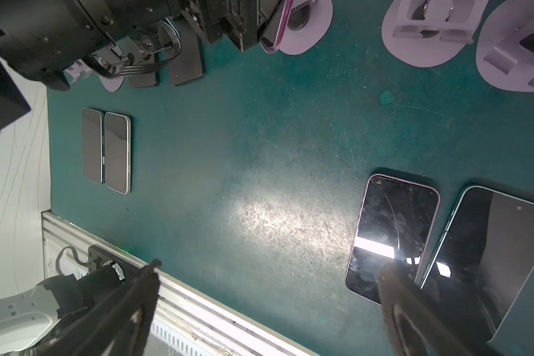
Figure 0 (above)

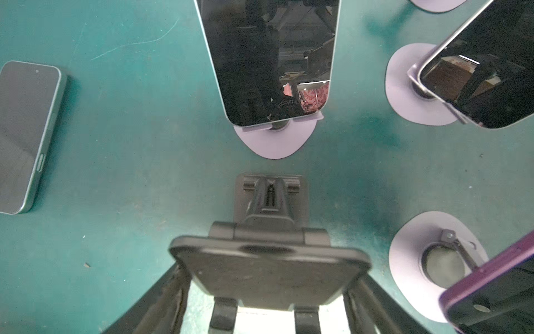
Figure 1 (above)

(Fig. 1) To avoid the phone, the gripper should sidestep left.
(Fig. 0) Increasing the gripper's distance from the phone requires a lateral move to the left.
